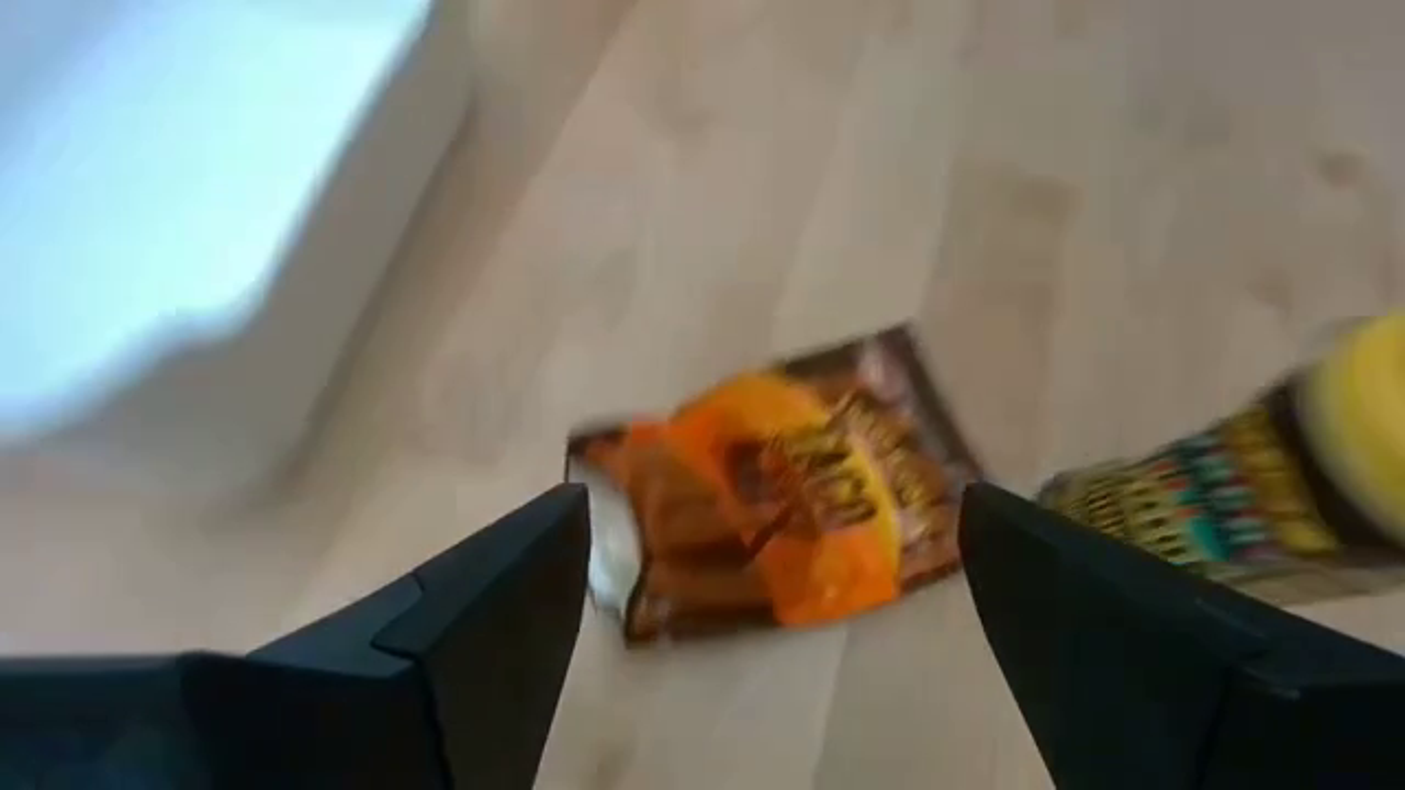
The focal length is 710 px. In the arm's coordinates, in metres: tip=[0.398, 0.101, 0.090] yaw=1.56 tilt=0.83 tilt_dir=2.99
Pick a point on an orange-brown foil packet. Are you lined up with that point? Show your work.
Orange-brown foil packet: at (778, 497)
Going straight down, the gripper lands at: (704, 615)
Gap right in the image ≈ 0.022 m
Gap up in the image ≈ 0.033 m
Image right, in the arm's axes = (cos(yaw), sin(yaw)) = (cos(1.56), sin(1.56)) = (0.011, 1.000)
Image up, in the arm's axes = (-sin(yaw), cos(yaw)) = (-1.000, 0.011)
Move = gap right * image right + gap up * image up = 0.022 * (0.011, 1.000) + 0.033 * (-1.000, 0.011) = (-0.033, 0.022) m
New position = tip + move = (0.398, 0.101) + (-0.033, 0.022) = (0.365, 0.123) m
Length of the move = sqrt((-0.033)^2 + 0.022^2) = 0.040 m
Lined up (within 0.02 m)? 0.040 >= 0.02, so no
